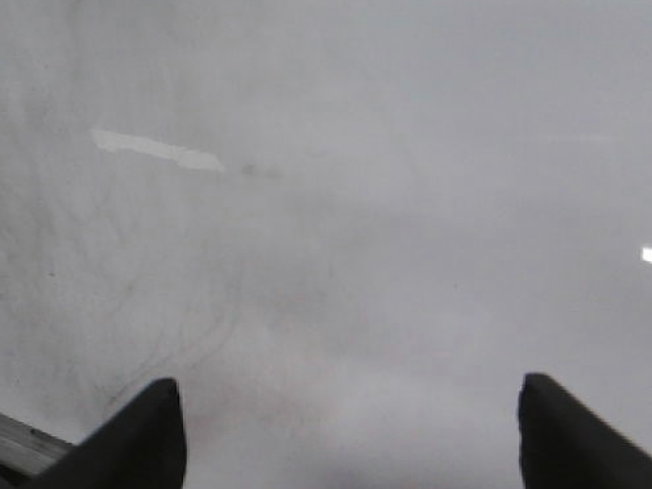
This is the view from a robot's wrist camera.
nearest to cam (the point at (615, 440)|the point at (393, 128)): The point at (615, 440).
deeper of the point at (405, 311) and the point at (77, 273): The point at (77, 273).
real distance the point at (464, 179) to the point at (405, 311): 2 in.
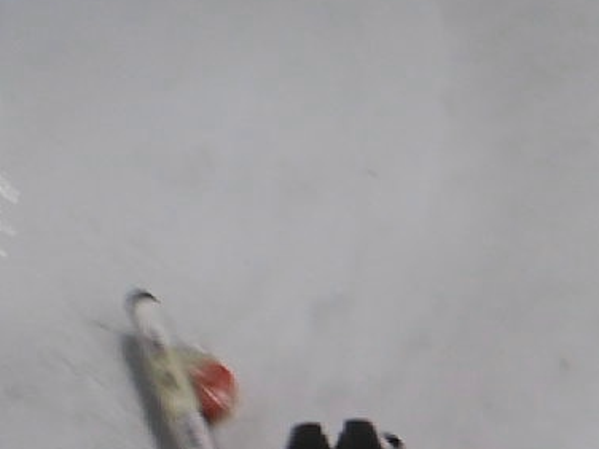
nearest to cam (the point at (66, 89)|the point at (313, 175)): The point at (313, 175).
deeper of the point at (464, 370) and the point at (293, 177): The point at (293, 177).
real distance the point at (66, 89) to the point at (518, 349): 16 in.
